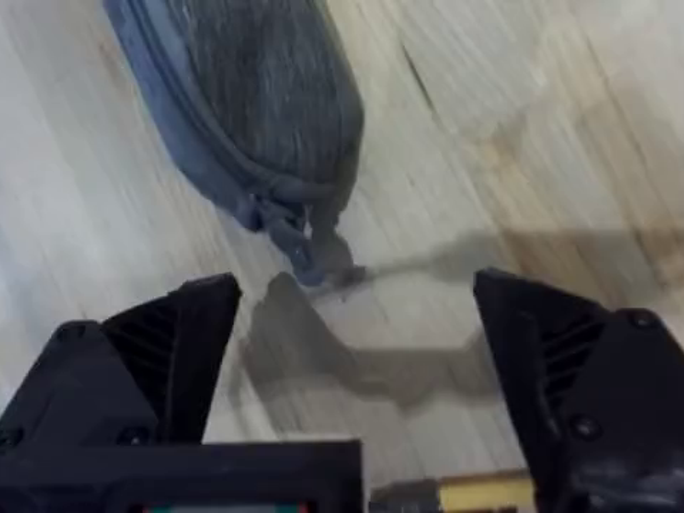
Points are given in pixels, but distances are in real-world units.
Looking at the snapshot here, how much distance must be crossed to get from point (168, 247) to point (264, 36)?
123 millimetres

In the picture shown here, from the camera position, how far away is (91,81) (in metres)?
0.272

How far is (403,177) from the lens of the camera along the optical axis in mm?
229

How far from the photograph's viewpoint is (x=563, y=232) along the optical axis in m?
0.212

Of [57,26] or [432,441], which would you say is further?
[57,26]

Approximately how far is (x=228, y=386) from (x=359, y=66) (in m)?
0.165

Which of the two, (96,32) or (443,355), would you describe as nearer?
(443,355)

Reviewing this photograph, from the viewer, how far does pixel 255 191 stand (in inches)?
7.77

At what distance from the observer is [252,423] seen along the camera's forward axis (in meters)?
0.257

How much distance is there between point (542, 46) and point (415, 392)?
157 mm

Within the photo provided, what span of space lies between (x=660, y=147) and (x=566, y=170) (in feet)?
0.115

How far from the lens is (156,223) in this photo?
0.873 ft

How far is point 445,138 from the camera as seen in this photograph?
8.78 inches

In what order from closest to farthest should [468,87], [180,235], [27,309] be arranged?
[468,87]
[180,235]
[27,309]

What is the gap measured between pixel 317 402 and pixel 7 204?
204 millimetres

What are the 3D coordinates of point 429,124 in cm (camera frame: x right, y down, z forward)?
(3.8, -5.7, 22.5)

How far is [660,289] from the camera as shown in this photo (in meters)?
0.203

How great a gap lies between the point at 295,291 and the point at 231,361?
0.049 m

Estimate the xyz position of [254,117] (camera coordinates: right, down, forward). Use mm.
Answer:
(-31, -49, 184)

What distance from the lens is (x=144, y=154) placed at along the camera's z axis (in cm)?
26.5

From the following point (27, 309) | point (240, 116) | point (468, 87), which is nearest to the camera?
point (240, 116)

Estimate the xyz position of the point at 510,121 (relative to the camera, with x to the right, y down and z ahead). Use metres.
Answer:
(0.070, -0.056, 0.215)
